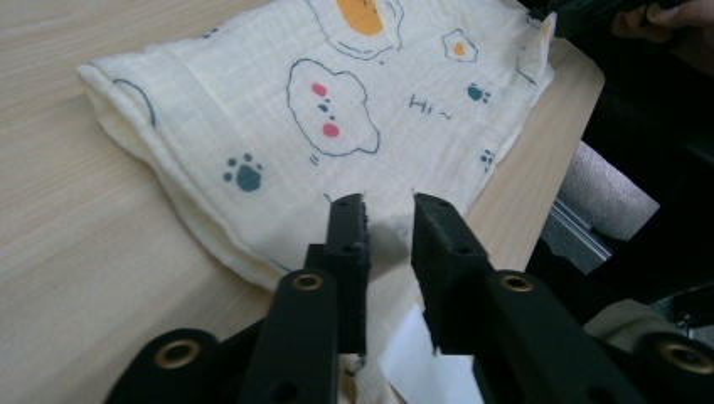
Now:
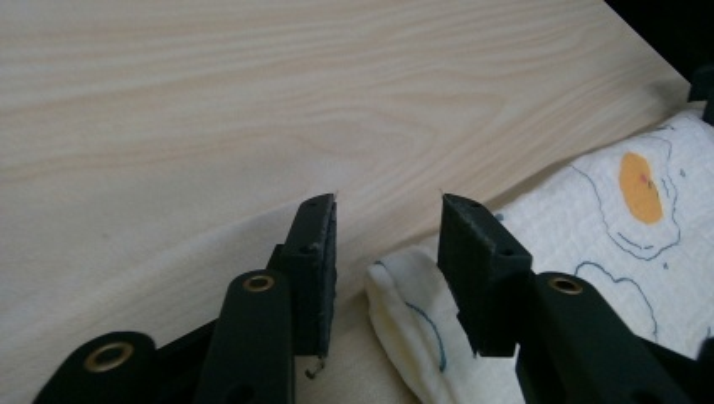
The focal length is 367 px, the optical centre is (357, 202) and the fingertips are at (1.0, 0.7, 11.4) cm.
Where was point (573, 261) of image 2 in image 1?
[292, 55]
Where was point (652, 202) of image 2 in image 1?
[371, 18]
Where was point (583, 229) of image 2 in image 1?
[302, 35]
